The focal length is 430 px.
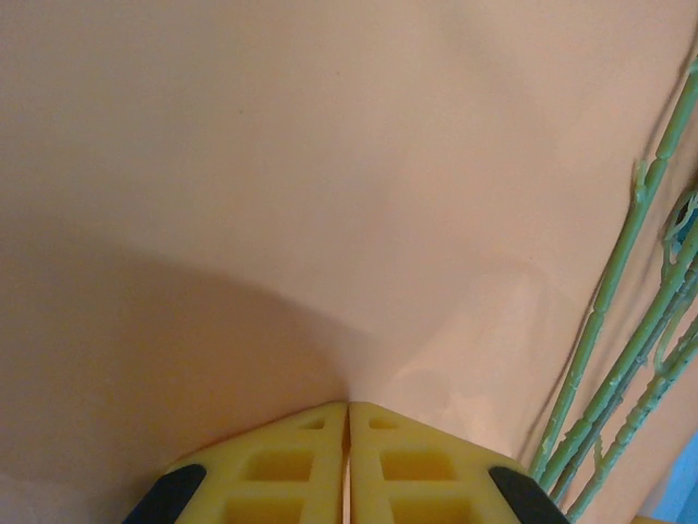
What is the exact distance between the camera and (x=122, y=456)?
66mm

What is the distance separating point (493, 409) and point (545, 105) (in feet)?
0.296

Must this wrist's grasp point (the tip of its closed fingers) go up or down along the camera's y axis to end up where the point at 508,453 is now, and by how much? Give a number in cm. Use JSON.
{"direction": "down", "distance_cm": 3.3}

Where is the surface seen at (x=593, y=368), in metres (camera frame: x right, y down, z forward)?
(0.103, 0.042, 0.175)

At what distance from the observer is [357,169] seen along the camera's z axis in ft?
0.246

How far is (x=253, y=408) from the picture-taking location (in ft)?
0.256

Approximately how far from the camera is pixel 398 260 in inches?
3.48

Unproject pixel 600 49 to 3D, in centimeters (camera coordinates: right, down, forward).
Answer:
(6.6, -5.5, 10.8)

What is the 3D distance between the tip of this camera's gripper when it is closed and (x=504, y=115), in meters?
0.076

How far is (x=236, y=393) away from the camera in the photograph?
0.245 feet

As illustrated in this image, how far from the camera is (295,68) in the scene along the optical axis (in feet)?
0.207

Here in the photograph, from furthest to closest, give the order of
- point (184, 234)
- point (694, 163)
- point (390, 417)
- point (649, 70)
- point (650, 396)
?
point (650, 396) → point (694, 163) → point (649, 70) → point (390, 417) → point (184, 234)

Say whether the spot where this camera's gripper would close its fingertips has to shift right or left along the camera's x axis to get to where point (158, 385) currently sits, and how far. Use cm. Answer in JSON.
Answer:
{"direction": "left", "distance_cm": 2.9}

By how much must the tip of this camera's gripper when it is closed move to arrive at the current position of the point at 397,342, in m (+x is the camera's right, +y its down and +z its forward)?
(0.012, -0.017, 0.003)

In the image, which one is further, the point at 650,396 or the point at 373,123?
the point at 650,396

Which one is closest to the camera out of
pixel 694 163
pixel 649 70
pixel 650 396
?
pixel 649 70

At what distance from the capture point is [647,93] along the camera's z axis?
12.9 cm

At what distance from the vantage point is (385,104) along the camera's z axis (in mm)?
74

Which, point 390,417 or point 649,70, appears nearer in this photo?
point 390,417

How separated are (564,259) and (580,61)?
56mm

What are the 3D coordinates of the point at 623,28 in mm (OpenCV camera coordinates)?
(73, -62, 111)

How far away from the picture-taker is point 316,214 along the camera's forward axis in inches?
2.88

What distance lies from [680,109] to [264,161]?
0.150 metres

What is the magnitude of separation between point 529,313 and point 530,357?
1.9cm

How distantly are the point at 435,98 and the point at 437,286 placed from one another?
0.041 metres

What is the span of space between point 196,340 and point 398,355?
0.048 metres

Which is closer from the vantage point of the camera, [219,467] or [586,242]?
[219,467]
